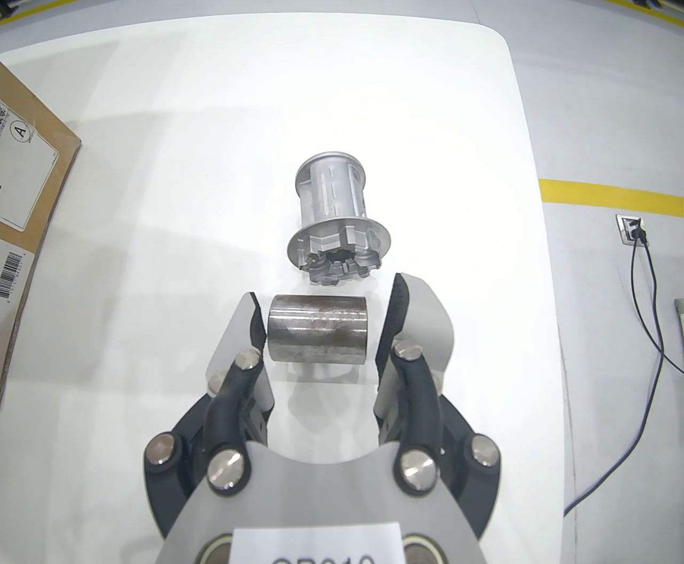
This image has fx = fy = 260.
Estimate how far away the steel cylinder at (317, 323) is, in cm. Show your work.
True span ≈ 3.3 cm
Endpoints: (316, 363), (318, 296)
Apparent span = √((318 - 316)² + (363 - 296)²) = 67 px
Depth = focal length × true span / apparent span = 260 × 3.3 / 67 = 12.8 cm
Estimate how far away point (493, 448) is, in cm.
6.8
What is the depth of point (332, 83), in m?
0.223
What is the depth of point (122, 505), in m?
0.145
